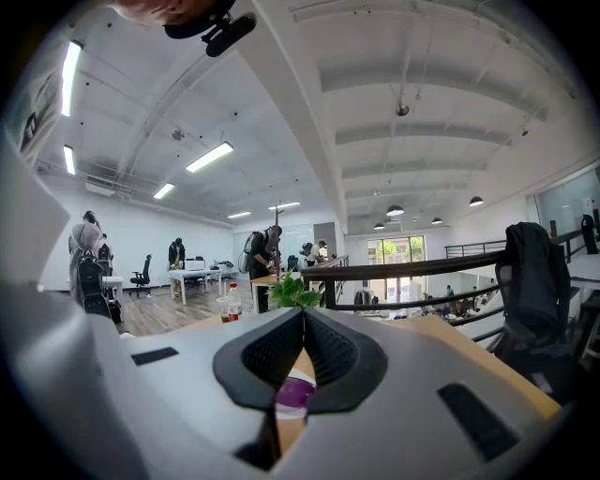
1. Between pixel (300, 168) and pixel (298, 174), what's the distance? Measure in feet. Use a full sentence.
The distance from pixel (300, 168) to pixel (298, 174) is 1.2 ft.
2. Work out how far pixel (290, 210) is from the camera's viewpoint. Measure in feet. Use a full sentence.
In camera coordinates, pixel (290, 210) has a depth of 20.3 ft.
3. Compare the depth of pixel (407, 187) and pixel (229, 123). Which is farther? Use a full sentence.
Looking at pixel (407, 187) and pixel (229, 123), the one further back is pixel (407, 187).
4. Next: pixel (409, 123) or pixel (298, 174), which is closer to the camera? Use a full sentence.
Between pixel (298, 174) and pixel (409, 123), the nearer to the camera turns out to be pixel (409, 123).
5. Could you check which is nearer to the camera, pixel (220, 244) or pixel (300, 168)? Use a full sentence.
Measured from the camera, the closer of pixel (220, 244) and pixel (300, 168) is pixel (300, 168).
